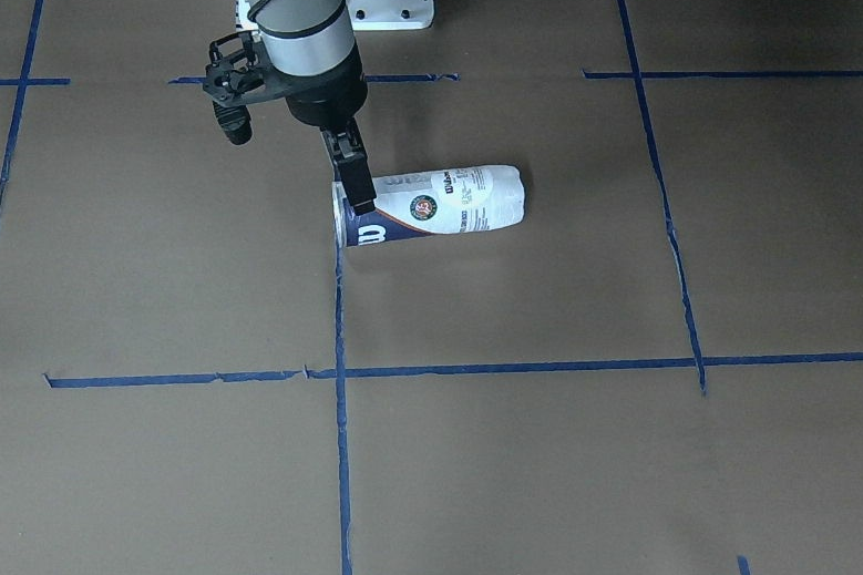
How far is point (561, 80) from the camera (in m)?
1.01
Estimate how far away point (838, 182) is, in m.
0.96
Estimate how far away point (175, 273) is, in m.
0.88
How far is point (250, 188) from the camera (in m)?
0.92
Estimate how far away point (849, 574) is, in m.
0.77
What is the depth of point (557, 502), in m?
0.79
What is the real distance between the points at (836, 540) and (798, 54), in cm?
64.6
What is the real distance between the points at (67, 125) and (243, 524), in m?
0.54
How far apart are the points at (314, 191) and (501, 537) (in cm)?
44.7
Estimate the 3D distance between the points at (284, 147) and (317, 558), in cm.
48.5
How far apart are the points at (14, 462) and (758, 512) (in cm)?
76.6
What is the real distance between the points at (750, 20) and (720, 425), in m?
0.59
